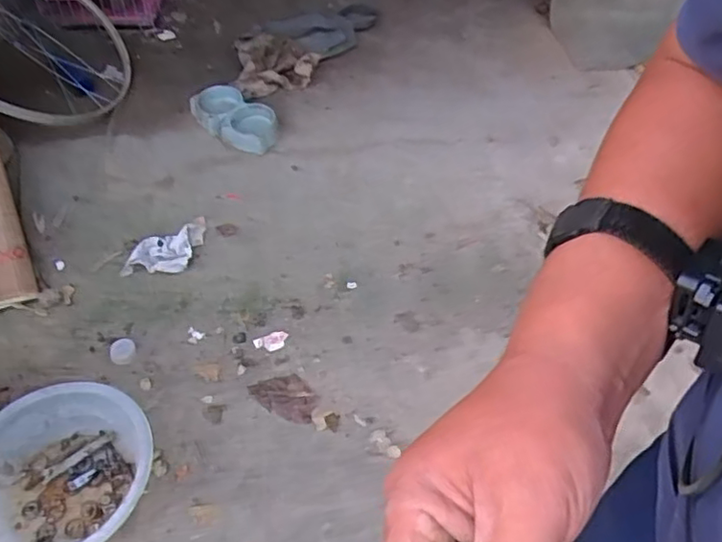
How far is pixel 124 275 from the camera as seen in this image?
1.50m

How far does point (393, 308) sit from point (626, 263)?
1208 millimetres

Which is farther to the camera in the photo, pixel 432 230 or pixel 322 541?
pixel 432 230

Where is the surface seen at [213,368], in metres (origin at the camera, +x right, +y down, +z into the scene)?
(-0.318, 0.210, 1.364)

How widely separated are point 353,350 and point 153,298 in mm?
482

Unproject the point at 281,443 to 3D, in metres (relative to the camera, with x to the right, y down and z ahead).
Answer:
(-0.159, 0.344, 1.263)

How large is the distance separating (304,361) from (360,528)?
36.0 centimetres

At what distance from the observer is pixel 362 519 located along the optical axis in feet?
3.84

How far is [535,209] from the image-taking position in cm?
159.2

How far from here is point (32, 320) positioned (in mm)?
1419

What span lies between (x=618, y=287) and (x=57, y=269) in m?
1.46

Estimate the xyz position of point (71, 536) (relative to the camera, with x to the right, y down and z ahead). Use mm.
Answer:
(-517, 474, 1130)

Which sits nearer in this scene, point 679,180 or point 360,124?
point 679,180

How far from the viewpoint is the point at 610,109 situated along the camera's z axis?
1733 mm

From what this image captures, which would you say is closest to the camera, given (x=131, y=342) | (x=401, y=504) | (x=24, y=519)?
(x=401, y=504)

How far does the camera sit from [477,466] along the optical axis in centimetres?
22.3

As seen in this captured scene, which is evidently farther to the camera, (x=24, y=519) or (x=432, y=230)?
(x=432, y=230)

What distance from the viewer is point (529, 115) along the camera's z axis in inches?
67.52

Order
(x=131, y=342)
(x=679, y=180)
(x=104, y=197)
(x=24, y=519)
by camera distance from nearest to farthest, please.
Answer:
(x=679, y=180) < (x=24, y=519) < (x=131, y=342) < (x=104, y=197)

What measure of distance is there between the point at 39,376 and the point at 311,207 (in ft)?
2.37

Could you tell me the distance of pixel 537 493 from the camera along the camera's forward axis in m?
0.21

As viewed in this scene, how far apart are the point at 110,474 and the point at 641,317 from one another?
1.15 meters

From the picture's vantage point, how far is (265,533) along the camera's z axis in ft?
3.81
